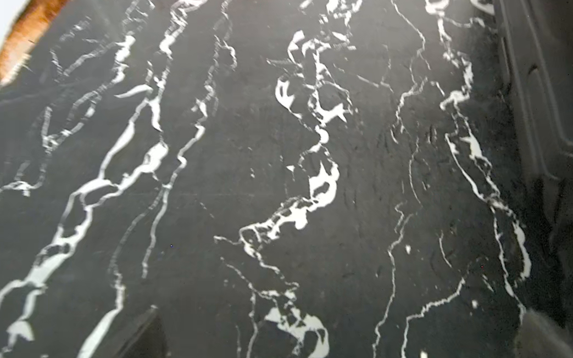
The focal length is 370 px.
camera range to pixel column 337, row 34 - 278 millimetres
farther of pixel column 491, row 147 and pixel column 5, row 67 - pixel column 5, row 67
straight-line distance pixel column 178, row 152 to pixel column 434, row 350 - 173 millimetres
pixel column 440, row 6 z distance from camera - 278 millimetres
